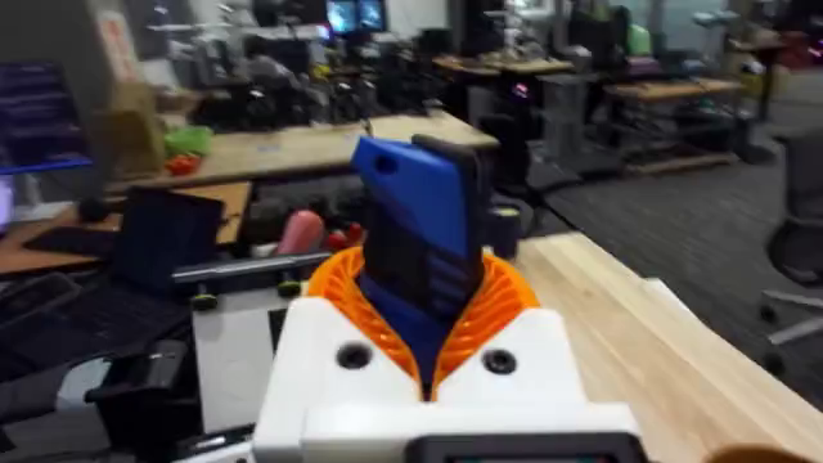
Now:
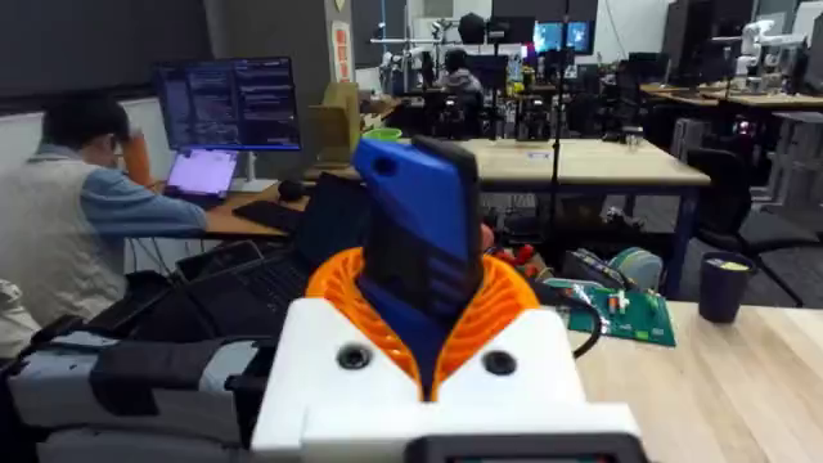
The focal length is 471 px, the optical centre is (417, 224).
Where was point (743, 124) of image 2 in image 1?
[519, 87]
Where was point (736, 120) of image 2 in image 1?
[513, 85]
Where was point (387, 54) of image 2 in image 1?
[174, 43]
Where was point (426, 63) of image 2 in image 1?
[222, 51]
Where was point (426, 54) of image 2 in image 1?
[220, 42]
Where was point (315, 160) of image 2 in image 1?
[113, 172]
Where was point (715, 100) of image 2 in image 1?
[494, 69]
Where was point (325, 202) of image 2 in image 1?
[142, 218]
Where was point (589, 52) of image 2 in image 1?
[384, 29]
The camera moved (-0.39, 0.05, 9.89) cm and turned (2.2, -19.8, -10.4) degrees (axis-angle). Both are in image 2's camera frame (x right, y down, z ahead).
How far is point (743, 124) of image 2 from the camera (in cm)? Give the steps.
In image 1: (519, 87)
Lens distortion: small
With the camera's turn undone = (519, 87) rotated by (-2.2, 19.8, 10.4) degrees = (735, 126)
Disparity in x = 735 − 743 = -8 px, too small to triangulate
Depth by eye ≈ 375.9 cm
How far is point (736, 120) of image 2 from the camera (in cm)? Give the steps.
In image 1: (513, 85)
Lens distortion: small
With the camera's turn undone = (513, 85) rotated by (-2.2, 19.8, 10.4) degrees = (728, 123)
Disparity in x = 728 − 736 = -8 px, too small to triangulate
Depth by eye ≈ 385.4 cm
